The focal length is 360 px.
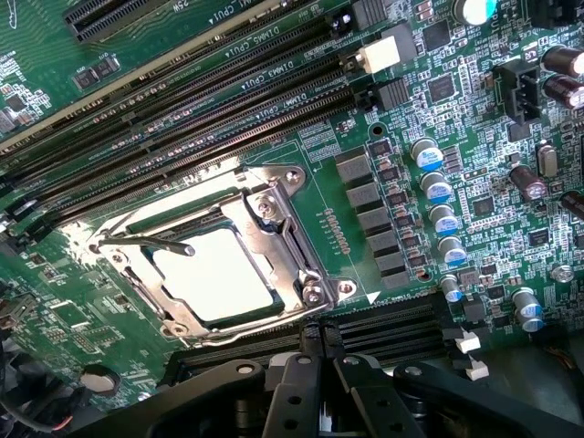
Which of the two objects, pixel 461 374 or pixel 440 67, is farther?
pixel 461 374

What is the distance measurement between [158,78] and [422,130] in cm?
8.6

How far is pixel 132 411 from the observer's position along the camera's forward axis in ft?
0.25

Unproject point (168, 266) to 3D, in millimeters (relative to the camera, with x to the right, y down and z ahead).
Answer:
(-51, 18, 149)

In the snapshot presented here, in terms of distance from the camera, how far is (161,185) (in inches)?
5.28

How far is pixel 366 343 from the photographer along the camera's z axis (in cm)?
16.8

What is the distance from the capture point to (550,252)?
0.448ft

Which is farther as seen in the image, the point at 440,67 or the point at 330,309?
the point at 330,309

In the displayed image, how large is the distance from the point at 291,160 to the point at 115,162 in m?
0.06

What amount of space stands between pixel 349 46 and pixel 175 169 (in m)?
0.07

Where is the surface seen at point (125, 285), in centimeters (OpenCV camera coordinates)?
(-7.8, 2.9, 16.9)

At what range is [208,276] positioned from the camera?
149 millimetres

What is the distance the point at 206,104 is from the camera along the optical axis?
0.12m

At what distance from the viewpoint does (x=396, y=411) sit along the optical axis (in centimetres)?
7.6

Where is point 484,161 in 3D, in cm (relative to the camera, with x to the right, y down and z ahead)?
(6.4, -2.0, 11.9)

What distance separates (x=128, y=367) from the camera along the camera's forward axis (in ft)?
0.68

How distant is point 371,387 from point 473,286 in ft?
0.28

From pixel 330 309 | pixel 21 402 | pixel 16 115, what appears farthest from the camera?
pixel 21 402

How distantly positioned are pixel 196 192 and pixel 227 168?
0.02 metres

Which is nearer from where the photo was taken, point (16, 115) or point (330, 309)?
point (16, 115)

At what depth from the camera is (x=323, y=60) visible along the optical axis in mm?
103

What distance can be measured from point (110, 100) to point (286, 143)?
0.06 meters

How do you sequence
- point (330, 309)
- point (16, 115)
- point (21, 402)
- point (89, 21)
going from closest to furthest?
point (89, 21) → point (16, 115) → point (330, 309) → point (21, 402)
